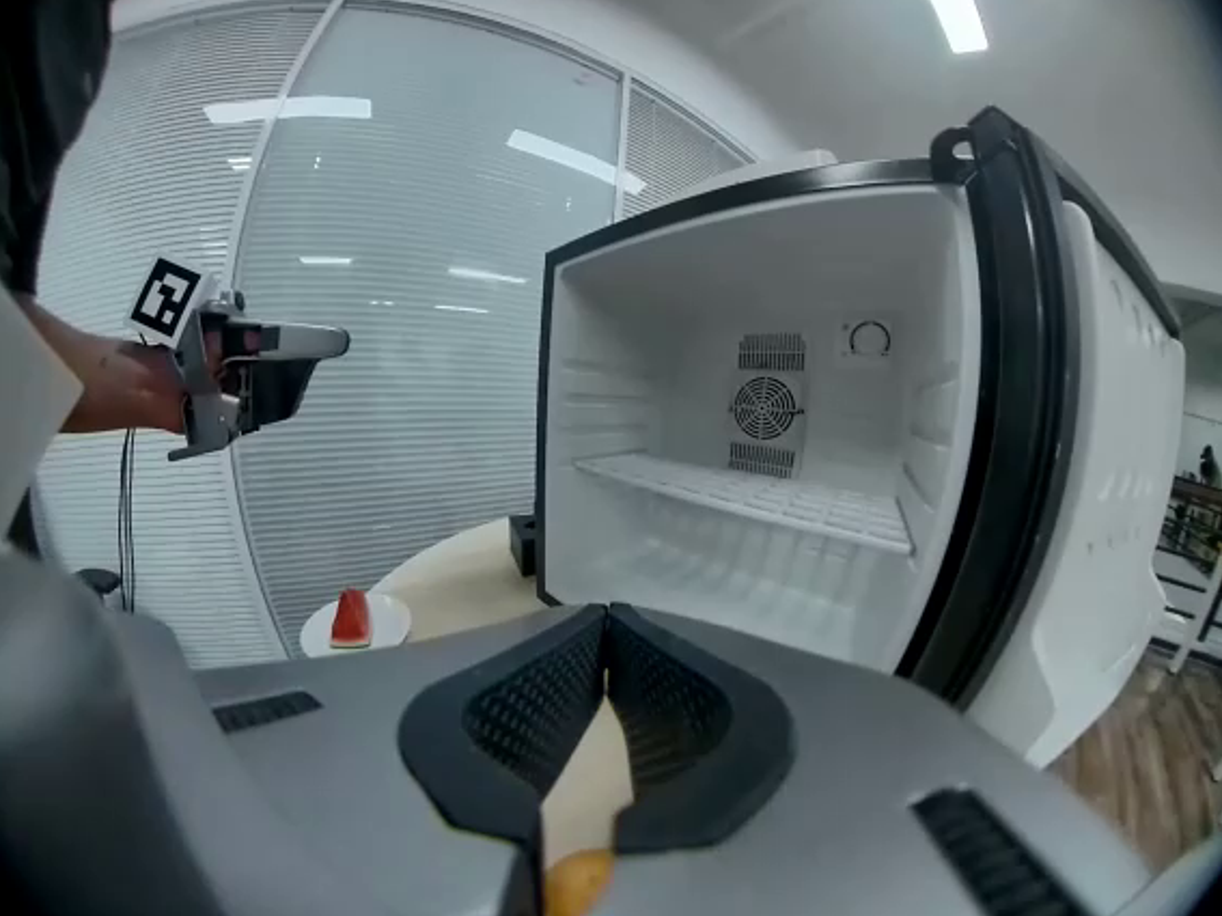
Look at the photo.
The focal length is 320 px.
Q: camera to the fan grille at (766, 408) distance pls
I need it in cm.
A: 39
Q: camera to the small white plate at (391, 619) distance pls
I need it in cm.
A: 37
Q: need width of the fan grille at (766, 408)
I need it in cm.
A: 8
